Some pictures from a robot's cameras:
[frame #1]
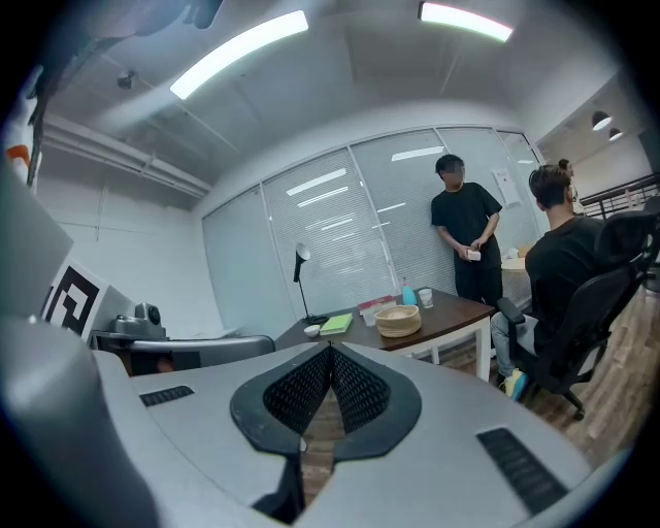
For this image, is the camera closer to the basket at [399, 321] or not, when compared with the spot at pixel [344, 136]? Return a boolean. True
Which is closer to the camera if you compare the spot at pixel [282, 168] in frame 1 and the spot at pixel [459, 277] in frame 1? The spot at pixel [459, 277] in frame 1
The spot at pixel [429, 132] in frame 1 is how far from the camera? About 1.31 m
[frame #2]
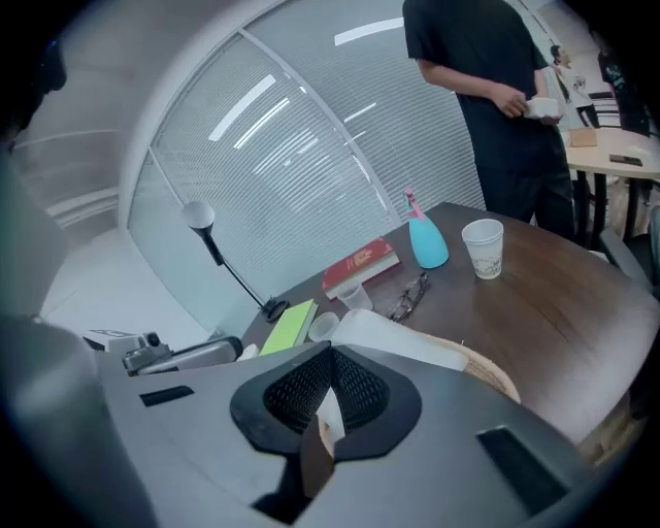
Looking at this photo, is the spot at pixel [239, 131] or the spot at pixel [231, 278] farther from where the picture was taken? The spot at pixel [231, 278]
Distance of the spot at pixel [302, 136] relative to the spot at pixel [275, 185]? About 0.28 m
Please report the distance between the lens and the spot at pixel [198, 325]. About 1.39 m
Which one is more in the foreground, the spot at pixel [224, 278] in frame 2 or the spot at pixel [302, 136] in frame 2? The spot at pixel [302, 136] in frame 2
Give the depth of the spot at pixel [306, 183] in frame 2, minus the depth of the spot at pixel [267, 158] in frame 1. -0.90 m
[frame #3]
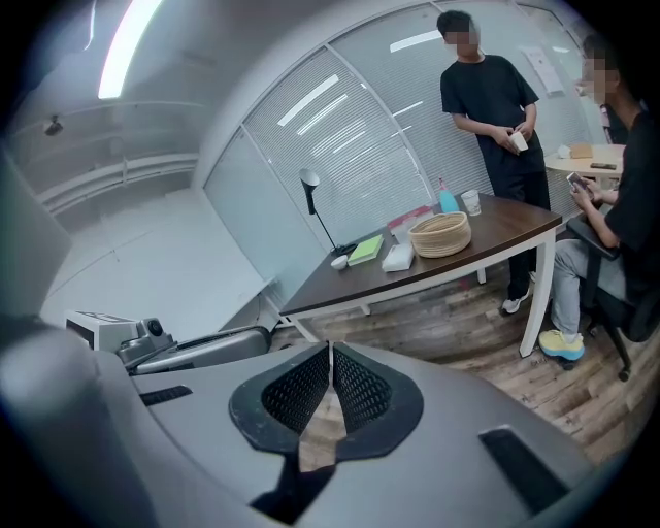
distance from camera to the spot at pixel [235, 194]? About 1.55 m
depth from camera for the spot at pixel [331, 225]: About 1.38 m
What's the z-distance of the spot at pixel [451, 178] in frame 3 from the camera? About 0.89 m
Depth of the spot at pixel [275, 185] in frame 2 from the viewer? About 0.75 m
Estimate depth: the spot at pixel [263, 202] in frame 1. About 1.63 m
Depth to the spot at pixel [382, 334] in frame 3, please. About 1.22 m
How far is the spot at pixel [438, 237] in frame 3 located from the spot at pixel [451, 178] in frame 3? About 0.94 m
